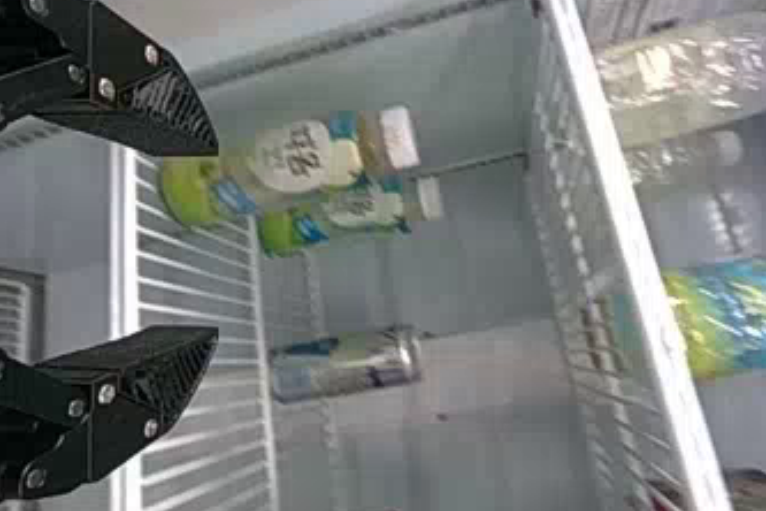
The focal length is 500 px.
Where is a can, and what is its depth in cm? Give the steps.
Pixel: (353, 362)
Opposite edges: (272, 375), (418, 354)
Span in the image = sqrt((418 - 272)^2 + (375 - 354)^2) = 148 px
Actual span: about 13.0 cm
Depth = focal length * actual span / span in the image = 500 * 13.0 / 148 = 43.9 cm
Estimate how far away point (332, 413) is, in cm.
58.3
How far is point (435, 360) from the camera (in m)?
0.573
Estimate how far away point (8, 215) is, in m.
0.524
